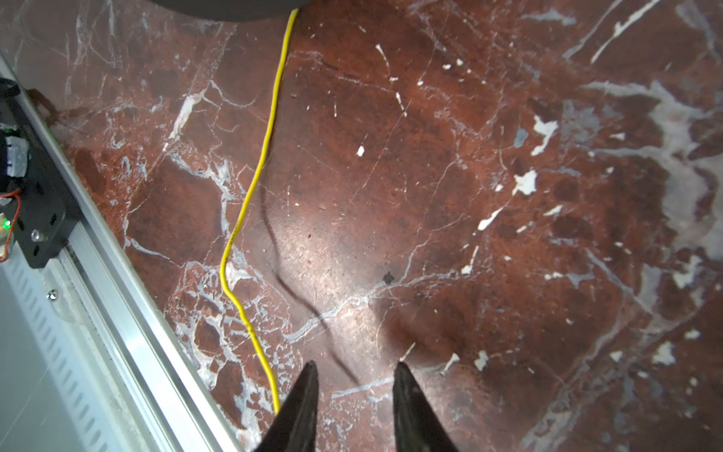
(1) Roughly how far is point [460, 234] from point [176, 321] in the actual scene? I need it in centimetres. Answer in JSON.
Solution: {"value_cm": 20.0}
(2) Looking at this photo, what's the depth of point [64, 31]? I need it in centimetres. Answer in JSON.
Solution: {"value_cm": 24.1}
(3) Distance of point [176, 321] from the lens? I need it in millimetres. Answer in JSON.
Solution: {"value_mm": 185}
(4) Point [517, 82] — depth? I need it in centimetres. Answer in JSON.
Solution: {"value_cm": 12.1}
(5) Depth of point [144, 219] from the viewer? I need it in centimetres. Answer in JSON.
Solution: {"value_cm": 19.9}
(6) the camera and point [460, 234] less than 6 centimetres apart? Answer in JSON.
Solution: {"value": false}
